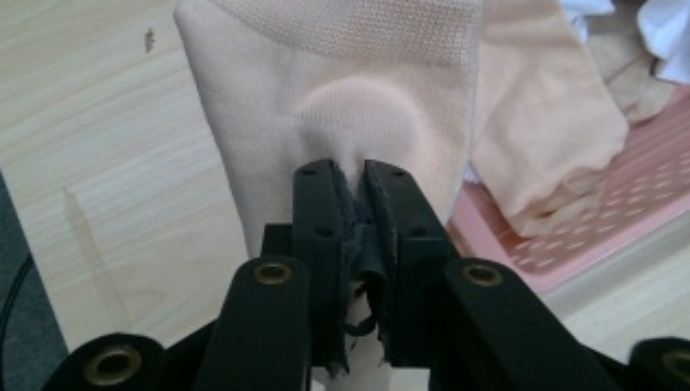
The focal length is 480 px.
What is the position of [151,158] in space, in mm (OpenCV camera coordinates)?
(-114, -22, 270)

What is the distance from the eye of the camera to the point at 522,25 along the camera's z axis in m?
0.251

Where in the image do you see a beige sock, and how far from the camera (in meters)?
[337, 79], 0.136 meters

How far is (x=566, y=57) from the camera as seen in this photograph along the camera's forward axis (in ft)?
0.829

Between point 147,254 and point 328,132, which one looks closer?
point 328,132

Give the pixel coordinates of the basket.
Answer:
[651, 171]

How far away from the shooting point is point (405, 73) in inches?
5.37

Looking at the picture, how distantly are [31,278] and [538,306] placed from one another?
1.010m

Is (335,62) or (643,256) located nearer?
(335,62)

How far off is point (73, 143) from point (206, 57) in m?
0.178

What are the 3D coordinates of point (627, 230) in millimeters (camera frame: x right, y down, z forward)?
(110, 13, 193)

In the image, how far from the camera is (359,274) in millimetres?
88

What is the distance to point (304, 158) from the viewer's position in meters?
0.136

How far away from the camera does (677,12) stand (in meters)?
0.268

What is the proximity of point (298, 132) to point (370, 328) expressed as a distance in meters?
0.063

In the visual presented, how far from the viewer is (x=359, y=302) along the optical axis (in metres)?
0.091

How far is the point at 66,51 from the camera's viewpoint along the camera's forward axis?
27.7 cm

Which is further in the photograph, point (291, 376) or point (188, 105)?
point (188, 105)

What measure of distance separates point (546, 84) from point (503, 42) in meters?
0.032
